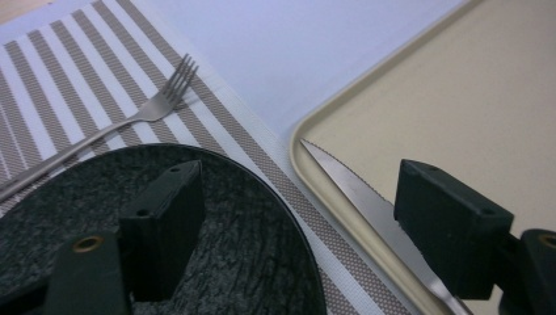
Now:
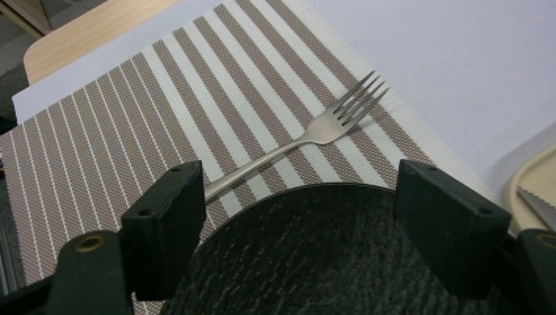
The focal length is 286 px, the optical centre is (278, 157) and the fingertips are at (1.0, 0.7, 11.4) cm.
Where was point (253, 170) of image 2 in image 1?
[85, 148]
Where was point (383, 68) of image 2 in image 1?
[209, 55]
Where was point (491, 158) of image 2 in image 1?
[288, 120]
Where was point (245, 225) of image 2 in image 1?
[54, 189]
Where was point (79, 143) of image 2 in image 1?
out of view
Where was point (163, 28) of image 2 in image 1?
[18, 30]
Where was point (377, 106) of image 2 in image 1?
[202, 87]
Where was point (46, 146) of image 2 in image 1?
out of view
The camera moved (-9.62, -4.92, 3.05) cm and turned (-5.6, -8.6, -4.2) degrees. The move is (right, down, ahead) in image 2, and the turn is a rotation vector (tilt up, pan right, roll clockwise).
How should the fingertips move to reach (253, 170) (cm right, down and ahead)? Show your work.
In image 1: (85, 148)
Lens distortion: small
Corrected for the turn = (85, 148) rotated by (5.6, 8.6, 4.2) degrees = (143, 110)
Parallax in x = 143 - 253 = -110 px
Pixels from centre = 143 - 278 = -135 px
Depth = (focal length * move right - pixels from centre * move ahead) / parallax = (286 * (-9.62) - (-135) * 3.05) / (-110) = (-2751.32 - (-411.75)) / (-110) = -2339.57 / (-110) = 21.3 cm
Right of the camera = (x - centre x) * depth / focal length = (253 - 278) * 21.3 / 286 = -1.9 cm
Down from the camera = (y - centre y) * depth / focal length = (170 - 157) * 21.3 / 286 = 1.0 cm
From the fingertips = (right, down, depth) - fingertips = (-1.9, 1.0, 21.3) - (1.0, 0.7, 11.4) = (-2.9, 0.3, 9.9) cm
Is that point where the fingertips would close? no
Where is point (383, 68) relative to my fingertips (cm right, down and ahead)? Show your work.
In image 1: (209, 55)
Lens distortion: small
Corrected for the turn = (209, 55) rotated by (5.6, 8.6, 4.2) degrees = (260, 22)
Parallax in x = 260 - 383 = -123 px
Pixels from centre = 260 - 278 = -18 px
Depth = (focal length * move right - pixels from centre * move ahead) / parallax = (286 * (-9.62) - (-18) * 3.05) / (-123) = (-2751.32 - (-54.9)) / (-123) = -2696.42 / (-123) = 21.9 cm
Right of the camera = (x - centre x) * depth / focal length = (383 - 278) * 21.9 / 286 = 8.0 cm
Down from the camera = (y - centre y) * depth / focal length = (68 - 157) * 21.9 / 286 = -6.8 cm
From the fingertips = (right, down, depth) - fingertips = (8.0, -6.8, 21.9) - (1.0, 0.7, 11.4) = (7.0, -7.5, 10.5) cm
Is that point where the fingertips would close? no
